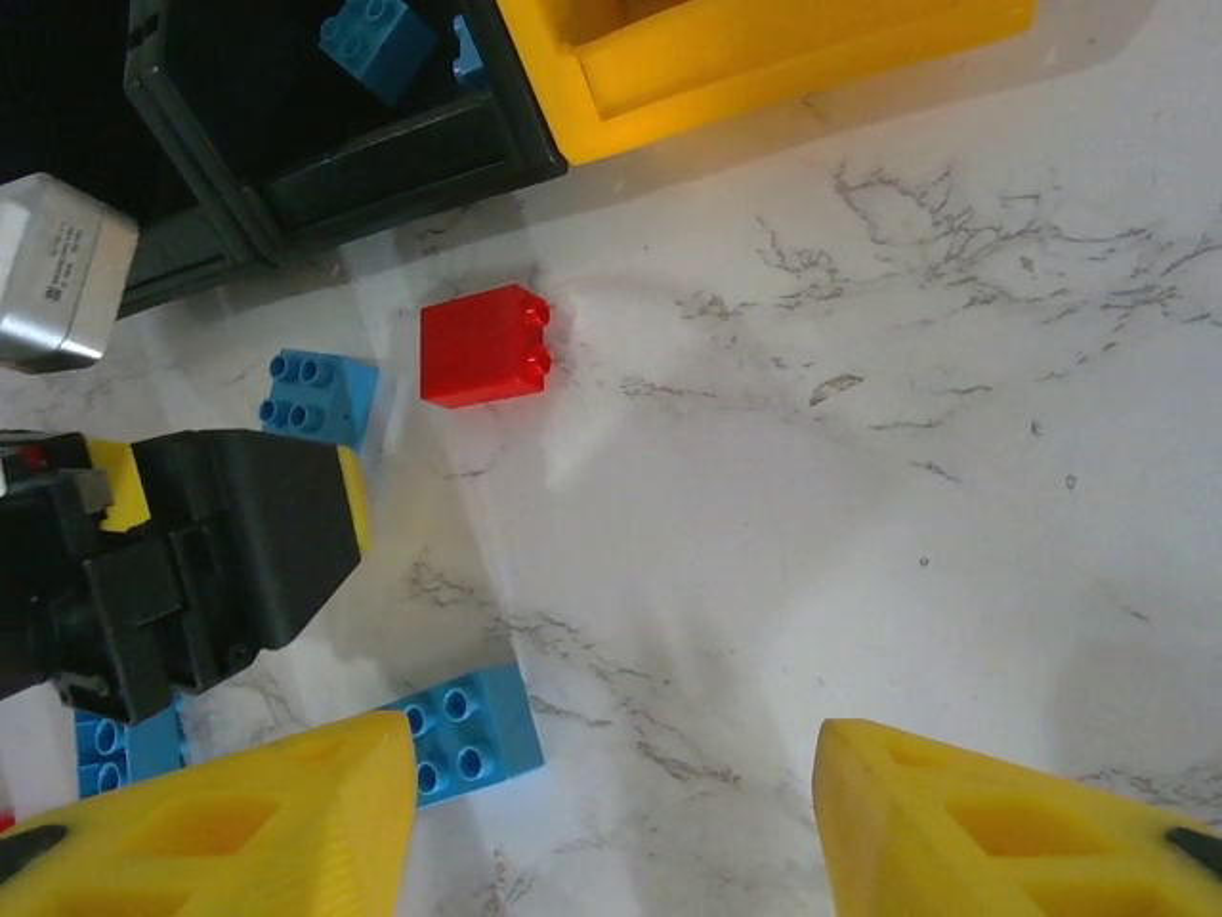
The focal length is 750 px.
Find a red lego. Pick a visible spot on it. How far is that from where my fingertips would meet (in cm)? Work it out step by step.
Where the fingertips would meet: pixel (615, 754), depth ≈ 9.3 cm
Red lego: pixel (485, 354), depth ≈ 23.4 cm
Ahead = object depth − fingertip depth = 23.4 − 9.3 = 14.1 cm
Right of the fingertips ≈ -3.9 cm
Down from the fingertips ≈ -7.0 cm
Total distance = √(ahead² + right² + down²) = √(14.1² + (-3.9)² + (-7.0)²) = 16.2 cm
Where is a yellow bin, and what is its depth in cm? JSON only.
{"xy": [631, 75], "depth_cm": 19.5}
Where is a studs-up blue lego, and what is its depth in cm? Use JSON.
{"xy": [375, 39], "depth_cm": 26.8}
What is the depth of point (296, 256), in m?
0.265
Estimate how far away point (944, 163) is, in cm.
19.6
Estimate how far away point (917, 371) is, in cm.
19.1
